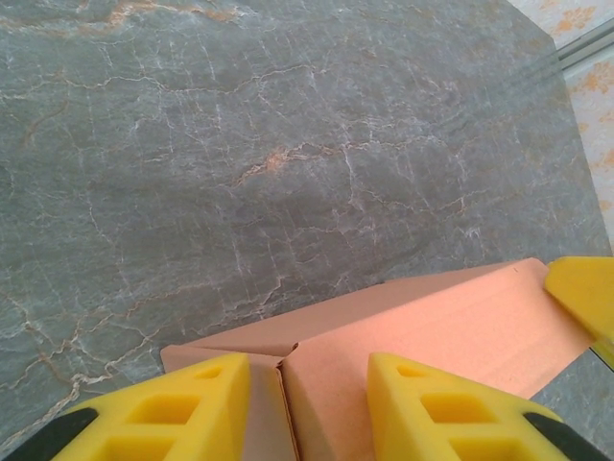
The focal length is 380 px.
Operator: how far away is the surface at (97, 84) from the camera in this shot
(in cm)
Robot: ~18.4 cm
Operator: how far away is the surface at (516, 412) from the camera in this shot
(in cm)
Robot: ~6.3 cm
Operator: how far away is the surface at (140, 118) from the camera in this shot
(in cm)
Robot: ~19.2 cm
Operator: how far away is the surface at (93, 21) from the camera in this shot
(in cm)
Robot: ~19.1 cm
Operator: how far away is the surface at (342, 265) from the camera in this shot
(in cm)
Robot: ~24.5 cm
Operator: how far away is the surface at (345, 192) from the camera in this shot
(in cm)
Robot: ~26.2 cm
